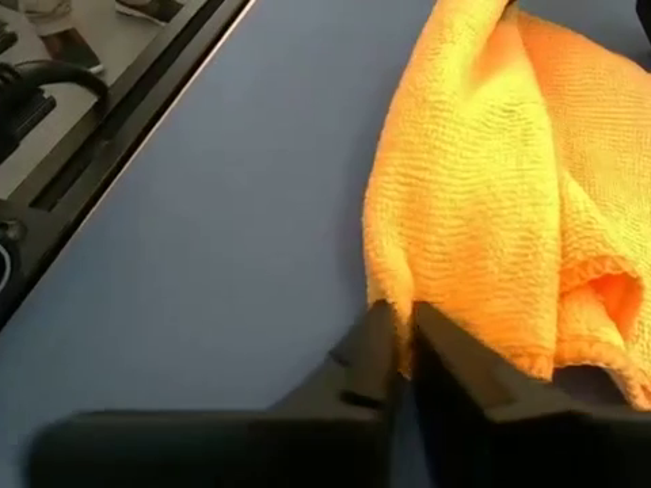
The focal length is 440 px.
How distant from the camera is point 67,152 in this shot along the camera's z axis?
0.15m

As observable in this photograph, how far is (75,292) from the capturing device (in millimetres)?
123

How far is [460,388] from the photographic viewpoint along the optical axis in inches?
2.50

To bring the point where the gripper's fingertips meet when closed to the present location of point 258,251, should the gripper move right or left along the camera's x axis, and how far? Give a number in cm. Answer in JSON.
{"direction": "left", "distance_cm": 3.9}

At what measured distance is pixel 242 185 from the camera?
0.487 feet

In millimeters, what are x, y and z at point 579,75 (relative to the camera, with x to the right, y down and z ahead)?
(93, -62, 155)

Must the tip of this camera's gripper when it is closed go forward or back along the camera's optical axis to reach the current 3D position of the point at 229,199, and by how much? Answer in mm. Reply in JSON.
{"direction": "forward", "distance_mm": 37}

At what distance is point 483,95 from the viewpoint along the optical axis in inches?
5.20

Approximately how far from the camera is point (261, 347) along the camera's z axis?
0.389ft

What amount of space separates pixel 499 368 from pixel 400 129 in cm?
7.7

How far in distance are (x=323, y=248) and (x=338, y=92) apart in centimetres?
7.4

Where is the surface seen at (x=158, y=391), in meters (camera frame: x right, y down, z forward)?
(-0.040, 0.036, 0.110)

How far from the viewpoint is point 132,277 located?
0.13 m

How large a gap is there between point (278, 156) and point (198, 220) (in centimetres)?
3.7

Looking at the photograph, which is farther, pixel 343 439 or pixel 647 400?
pixel 647 400

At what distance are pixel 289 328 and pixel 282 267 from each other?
0.02 m

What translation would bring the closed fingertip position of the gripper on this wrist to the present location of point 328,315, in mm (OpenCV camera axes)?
(-18, 1, 17)

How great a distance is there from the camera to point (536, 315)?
0.10m

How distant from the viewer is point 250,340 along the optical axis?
4.69 inches

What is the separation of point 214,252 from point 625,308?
11.6cm

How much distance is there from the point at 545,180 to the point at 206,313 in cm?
9.9

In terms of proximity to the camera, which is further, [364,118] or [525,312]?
[364,118]

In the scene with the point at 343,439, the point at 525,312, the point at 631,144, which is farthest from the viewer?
the point at 631,144

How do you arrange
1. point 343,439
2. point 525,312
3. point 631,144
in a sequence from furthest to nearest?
point 631,144 > point 525,312 > point 343,439

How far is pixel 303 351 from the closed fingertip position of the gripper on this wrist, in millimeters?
29

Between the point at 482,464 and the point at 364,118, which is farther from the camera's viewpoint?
the point at 364,118

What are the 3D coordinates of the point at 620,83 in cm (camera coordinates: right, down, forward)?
(10.7, -5.8, 15.2)
